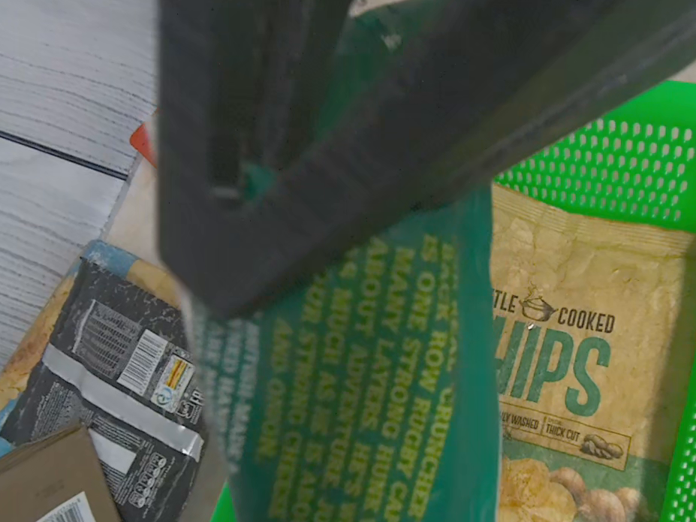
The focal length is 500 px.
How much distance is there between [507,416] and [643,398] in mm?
85

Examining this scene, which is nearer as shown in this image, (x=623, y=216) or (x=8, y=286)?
(x=623, y=216)

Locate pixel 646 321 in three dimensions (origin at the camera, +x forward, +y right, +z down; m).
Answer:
(0.292, 0.192, 0.036)

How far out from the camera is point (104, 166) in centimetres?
59.3

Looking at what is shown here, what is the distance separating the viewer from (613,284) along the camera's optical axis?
31.1cm

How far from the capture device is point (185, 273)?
0.240 ft

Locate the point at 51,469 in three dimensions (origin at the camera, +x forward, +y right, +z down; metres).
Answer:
(0.412, -0.212, 0.147)

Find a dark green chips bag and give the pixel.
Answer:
(372, 447)

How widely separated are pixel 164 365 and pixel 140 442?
2.21 inches

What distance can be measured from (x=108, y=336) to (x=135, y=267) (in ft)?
0.20

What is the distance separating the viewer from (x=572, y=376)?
297 mm

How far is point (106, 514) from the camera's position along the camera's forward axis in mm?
394

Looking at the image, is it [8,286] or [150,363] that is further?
[8,286]

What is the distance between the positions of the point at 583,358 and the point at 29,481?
408 millimetres

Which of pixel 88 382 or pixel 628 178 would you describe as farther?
pixel 88 382

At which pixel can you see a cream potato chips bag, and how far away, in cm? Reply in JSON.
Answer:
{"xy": [582, 409], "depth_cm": 28.3}

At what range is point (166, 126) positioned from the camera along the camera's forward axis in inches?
2.72

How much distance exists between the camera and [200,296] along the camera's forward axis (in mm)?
73

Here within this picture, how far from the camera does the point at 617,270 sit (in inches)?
12.33
